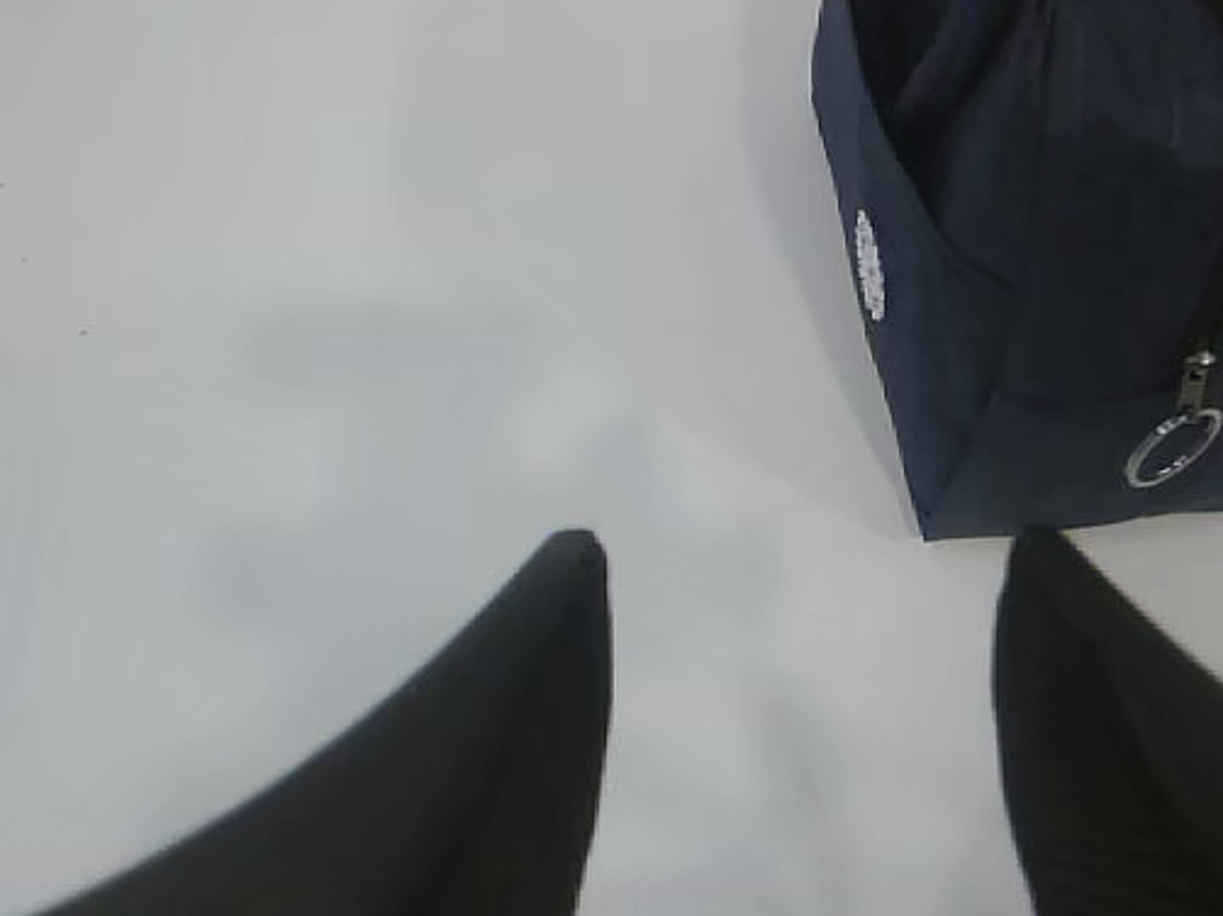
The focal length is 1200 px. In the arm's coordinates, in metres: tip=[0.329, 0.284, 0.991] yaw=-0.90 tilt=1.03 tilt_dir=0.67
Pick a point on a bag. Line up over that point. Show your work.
Bag: at (1121, 118)
Spot straight below the gripper: below the picture
Gap right in the picture ≈ 0.067 m
Gap up in the picture ≈ 0.132 m
Picture right, in the arm's axes = (cos(yaw), sin(yaw)) = (cos(-0.90), sin(-0.90)) = (0.622, -0.783)
Picture up, in the arm's axes = (-sin(yaw), cos(yaw)) = (0.783, 0.622)
Move = gap right · picture right + gap up · picture up = 0.067 · (0.622, -0.783) + 0.132 · (0.783, 0.622) = (0.145, 0.030) m
Target = tip + move = (0.329, 0.284) + (0.145, 0.030) = (0.474, 0.314) m
Distance to move = √(0.145² + 0.030²) = 0.148 m
Lined up before the move (within 0.02 m)? 0.148 ≥ 0.02, so no
